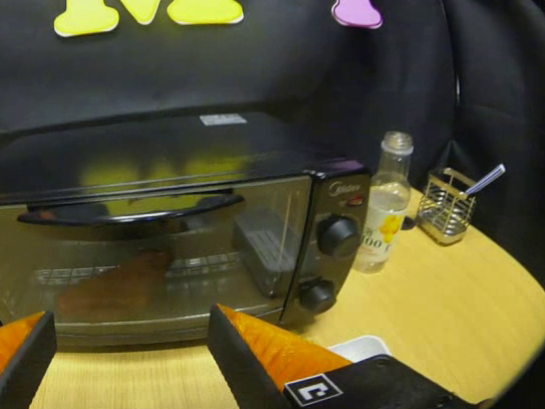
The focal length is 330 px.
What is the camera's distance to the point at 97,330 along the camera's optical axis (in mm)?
223

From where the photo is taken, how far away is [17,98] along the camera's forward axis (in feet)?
1.152

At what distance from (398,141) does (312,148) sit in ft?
0.467

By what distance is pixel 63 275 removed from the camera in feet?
0.607

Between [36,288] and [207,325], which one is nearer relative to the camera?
[36,288]

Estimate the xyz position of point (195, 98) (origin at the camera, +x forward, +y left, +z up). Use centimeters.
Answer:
(50.0, 12.0, 20.0)

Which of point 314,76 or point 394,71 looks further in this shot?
point 394,71

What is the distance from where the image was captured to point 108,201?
165 mm

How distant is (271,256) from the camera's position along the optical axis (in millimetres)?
239

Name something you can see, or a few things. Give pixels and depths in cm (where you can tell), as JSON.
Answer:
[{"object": "table", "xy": [460, 304]}, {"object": "food", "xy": [113, 287], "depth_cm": 20.7}, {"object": "oven", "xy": [138, 255], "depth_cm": 19.9}]

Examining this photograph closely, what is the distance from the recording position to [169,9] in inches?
16.45

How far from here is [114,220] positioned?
0.161 meters

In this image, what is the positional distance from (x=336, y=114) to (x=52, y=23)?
569 mm

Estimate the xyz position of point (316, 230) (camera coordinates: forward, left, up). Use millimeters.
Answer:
(234, -33, -21)

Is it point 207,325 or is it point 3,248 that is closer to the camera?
point 3,248

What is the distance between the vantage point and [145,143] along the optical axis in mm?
258

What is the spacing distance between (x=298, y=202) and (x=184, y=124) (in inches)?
7.11

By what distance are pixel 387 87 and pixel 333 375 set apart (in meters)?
0.749
